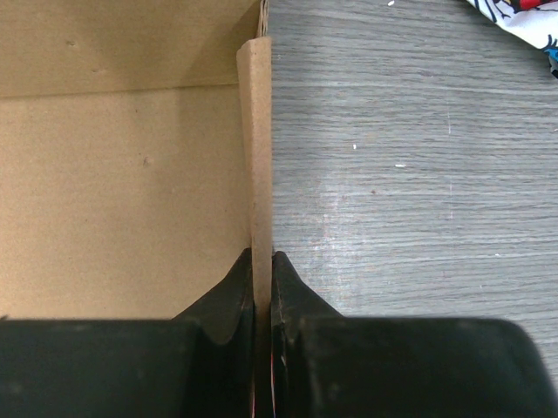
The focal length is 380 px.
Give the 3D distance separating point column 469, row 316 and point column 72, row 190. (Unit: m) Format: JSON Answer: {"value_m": 0.183}
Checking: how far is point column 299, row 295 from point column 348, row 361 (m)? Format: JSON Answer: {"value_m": 0.066}
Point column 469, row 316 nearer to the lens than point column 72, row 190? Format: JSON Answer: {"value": false}
